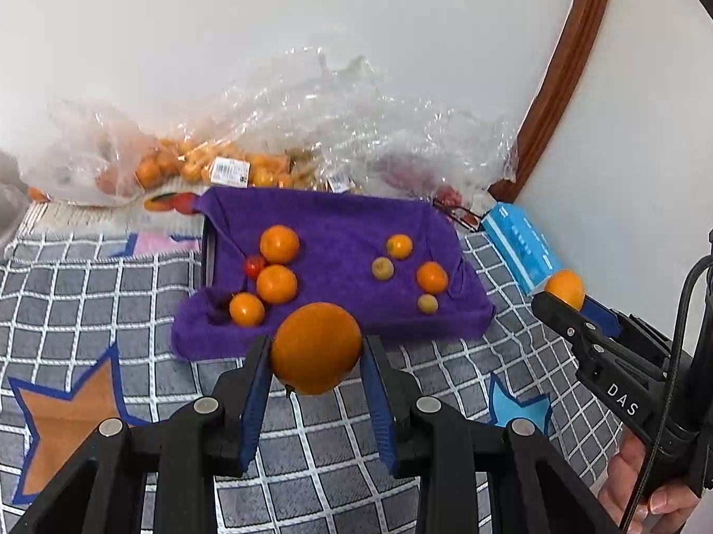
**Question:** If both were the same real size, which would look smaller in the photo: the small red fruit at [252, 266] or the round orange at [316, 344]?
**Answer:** The small red fruit.

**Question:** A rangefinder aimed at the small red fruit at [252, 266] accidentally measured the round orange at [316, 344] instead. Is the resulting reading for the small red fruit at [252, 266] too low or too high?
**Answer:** Too low.

